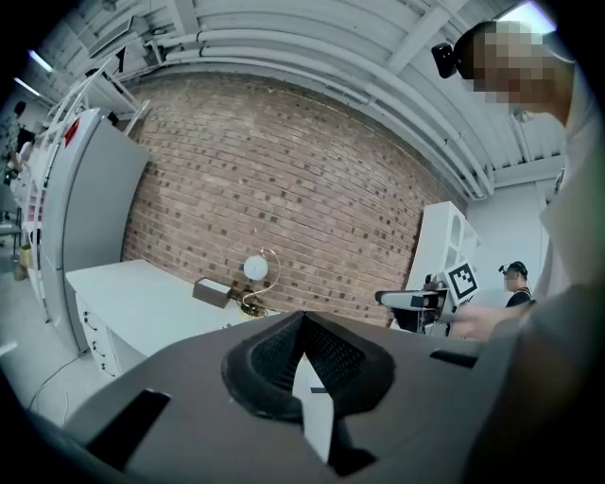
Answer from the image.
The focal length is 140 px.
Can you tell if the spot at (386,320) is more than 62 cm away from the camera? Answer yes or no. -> yes
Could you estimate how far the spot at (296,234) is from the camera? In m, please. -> 0.915
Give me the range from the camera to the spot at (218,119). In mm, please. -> 783
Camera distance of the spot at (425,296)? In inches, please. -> 7.9
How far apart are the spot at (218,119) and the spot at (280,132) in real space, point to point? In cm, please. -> 49.8
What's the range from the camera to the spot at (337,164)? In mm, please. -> 955
